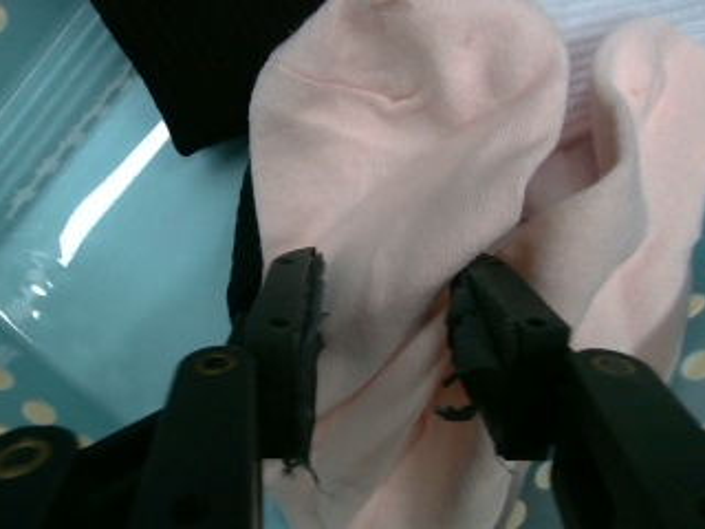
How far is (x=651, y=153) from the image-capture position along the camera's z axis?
120mm

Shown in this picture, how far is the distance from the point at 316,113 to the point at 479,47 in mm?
37

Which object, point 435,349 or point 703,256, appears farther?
point 703,256

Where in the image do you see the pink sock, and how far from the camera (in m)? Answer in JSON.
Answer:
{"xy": [404, 155], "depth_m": 0.100}

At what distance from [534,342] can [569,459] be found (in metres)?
0.017

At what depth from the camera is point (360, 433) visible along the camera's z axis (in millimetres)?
98

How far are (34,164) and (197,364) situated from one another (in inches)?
4.58

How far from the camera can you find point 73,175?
14.5 cm

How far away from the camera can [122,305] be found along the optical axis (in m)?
0.148

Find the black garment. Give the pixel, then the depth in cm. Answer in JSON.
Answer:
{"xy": [197, 56], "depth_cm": 12.1}

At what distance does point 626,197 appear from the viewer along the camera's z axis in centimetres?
8.7

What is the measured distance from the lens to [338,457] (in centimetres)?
10.1

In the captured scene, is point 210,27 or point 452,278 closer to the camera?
point 452,278

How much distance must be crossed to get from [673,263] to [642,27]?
59mm

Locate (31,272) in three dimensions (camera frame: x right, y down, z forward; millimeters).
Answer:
(-101, 2, 146)

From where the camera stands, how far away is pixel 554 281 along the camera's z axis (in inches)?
3.45

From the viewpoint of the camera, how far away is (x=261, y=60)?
0.402 feet

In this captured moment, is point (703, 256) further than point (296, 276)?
Yes

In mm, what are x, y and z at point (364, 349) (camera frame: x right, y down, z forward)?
(2, 17, 94)
